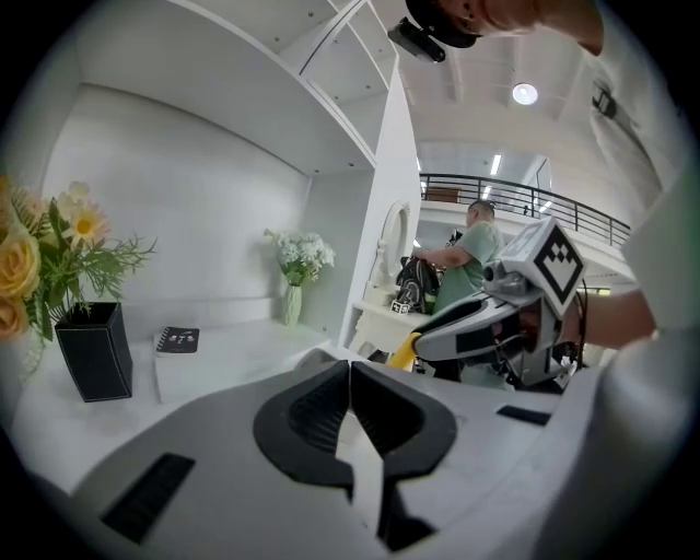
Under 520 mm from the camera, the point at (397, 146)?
no
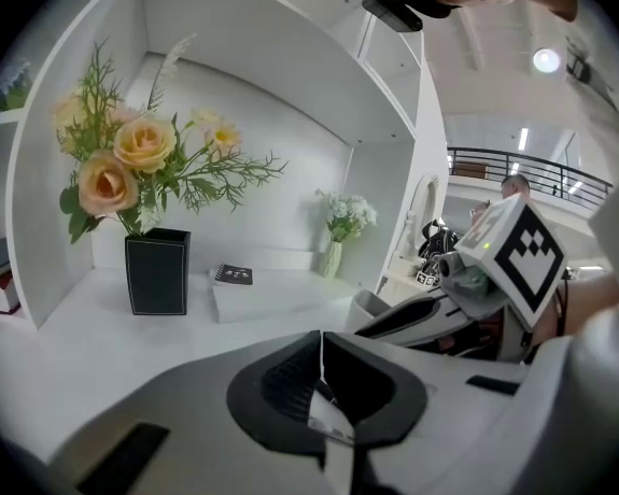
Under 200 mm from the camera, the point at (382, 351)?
yes
